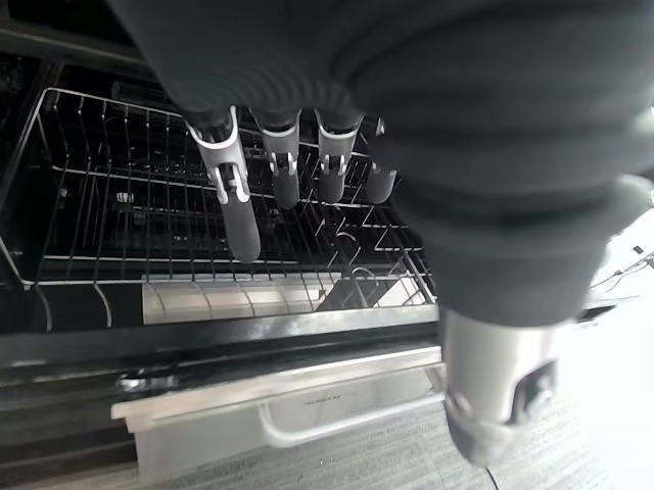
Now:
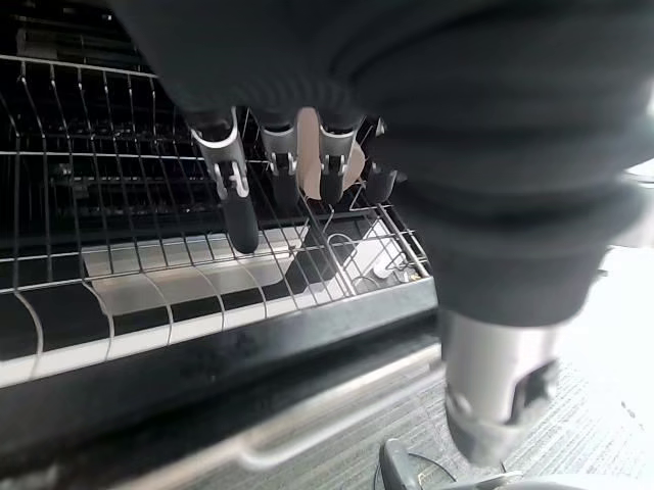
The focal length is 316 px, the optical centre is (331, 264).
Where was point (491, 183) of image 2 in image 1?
on the gripper
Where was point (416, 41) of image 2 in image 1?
on the gripper
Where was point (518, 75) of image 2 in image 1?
on the gripper
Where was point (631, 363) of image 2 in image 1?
out of view
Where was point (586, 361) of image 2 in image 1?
[616, 443]
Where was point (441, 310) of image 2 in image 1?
on the gripper
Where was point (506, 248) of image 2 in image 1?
on the gripper
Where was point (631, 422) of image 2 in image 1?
out of view
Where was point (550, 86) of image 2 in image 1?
on the gripper
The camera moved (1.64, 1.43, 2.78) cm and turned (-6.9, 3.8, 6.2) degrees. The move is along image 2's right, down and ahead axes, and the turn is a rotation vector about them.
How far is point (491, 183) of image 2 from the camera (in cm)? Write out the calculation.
Match in image 1: it moves with the camera, so can't triangulate
Depth by eye ≈ 5.7 cm
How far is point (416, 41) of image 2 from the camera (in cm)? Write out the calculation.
Match in image 1: it moves with the camera, so can't triangulate
Depth by eye ≈ 5.1 cm
